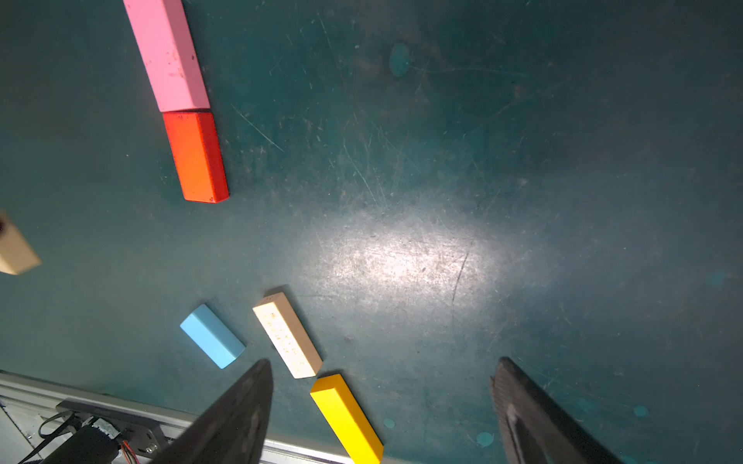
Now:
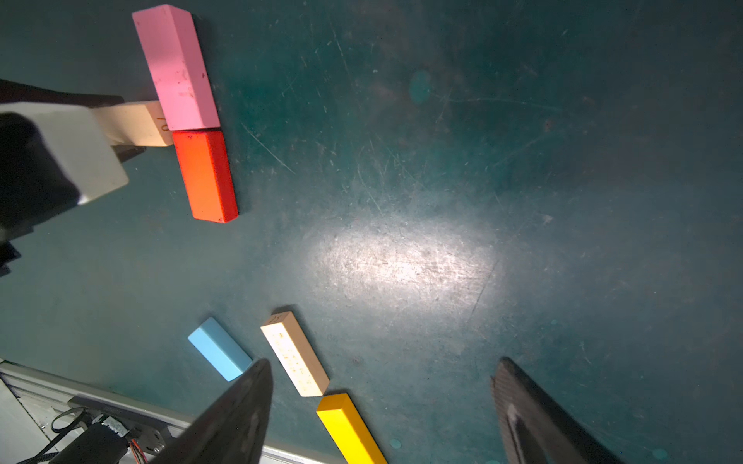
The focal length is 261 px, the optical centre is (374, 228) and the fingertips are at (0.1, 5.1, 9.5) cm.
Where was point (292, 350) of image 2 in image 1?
[285, 330]
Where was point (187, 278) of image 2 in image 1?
[179, 265]
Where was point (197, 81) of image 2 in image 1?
[187, 62]
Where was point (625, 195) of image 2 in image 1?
[592, 155]
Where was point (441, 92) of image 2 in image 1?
[419, 64]
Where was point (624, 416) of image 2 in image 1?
[605, 375]
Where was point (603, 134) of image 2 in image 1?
[569, 97]
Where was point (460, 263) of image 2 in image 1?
[444, 232]
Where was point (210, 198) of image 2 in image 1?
[201, 179]
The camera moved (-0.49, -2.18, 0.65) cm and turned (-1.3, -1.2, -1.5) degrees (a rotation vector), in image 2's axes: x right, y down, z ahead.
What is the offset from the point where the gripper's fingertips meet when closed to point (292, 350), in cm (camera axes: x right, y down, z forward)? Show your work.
Same point in image 1: (285, 330)
Lens distortion: small
With the camera's turn undone = (285, 330) rotated by (1.3, 1.2, 1.5) degrees = (289, 320)
Shift in y = 320 - 350 = -30 px
Pixels from centre = 320 - 228 = 92 px
Depth = (focal length * move down - pixels from centre * move ahead) / shift = (261 * (-2.18) - 92 * 0.65) / (-30) = (-568.98 - 59.8) / (-30) = -628.78 / (-30) = 21.0 cm
Right of the camera: about -6.6 cm
Down from the camera: about 9.1 cm
Offset = (right, down, depth) - fingertips = (-6.6, 9.1, 21.0) - (0.1, 5.1, 9.5) = (-6.7, 4.0, 11.5) cm
Is that point where the fingertips would close? no
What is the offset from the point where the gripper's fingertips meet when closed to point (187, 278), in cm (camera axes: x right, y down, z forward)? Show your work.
Same point in image 1: (179, 265)
Lens distortion: small
With the camera's turn undone = (179, 265) rotated by (1.3, 1.2, 1.5) degrees = (187, 254)
Shift in y = 254 - 278 = -24 px
Pixels from centre = 254 - 228 = 26 px
Depth = (focal length * move down - pixels from centre * move ahead) / shift = (261 * (-2.18) - 26 * 0.65) / (-24) = (-568.98 - 16.9) / (-24) = -585.88 / (-24) = 24.4 cm
Right of the camera: about -17.6 cm
Down from the camera: about 4.4 cm
Offset = (right, down, depth) - fingertips = (-17.6, 4.4, 24.4) - (0.1, 5.1, 9.5) = (-17.7, -0.7, 14.9) cm
Is that point where the fingertips would close? no
